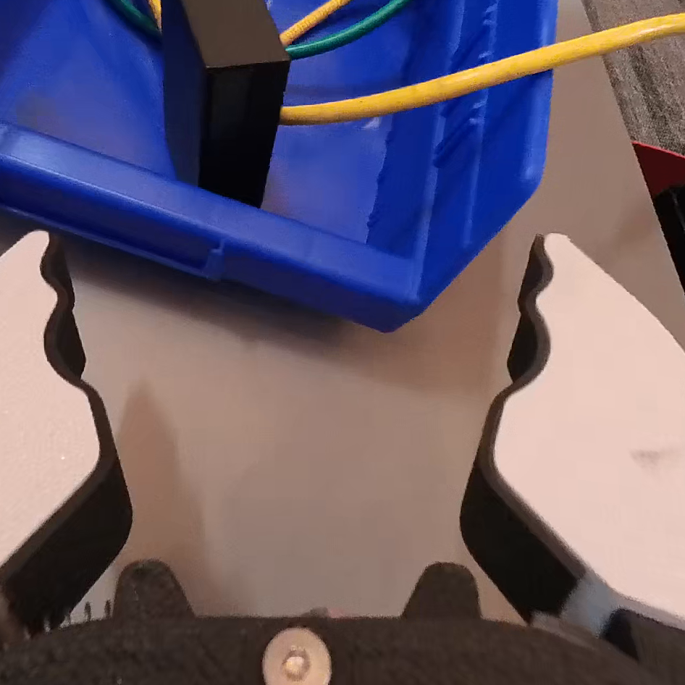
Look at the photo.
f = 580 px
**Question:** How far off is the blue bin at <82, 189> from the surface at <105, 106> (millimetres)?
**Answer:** Looks like 87 millimetres.

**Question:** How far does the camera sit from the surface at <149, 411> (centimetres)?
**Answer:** Somewhere near 19 centimetres.

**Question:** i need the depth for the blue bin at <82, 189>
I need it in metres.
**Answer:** That's 0.15 metres.

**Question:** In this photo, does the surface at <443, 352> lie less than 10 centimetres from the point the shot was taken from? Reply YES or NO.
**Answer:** NO

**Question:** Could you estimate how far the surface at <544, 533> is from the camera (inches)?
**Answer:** Roughly 3 inches from the viewpoint.

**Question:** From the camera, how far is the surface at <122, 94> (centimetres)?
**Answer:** 22 centimetres or so.

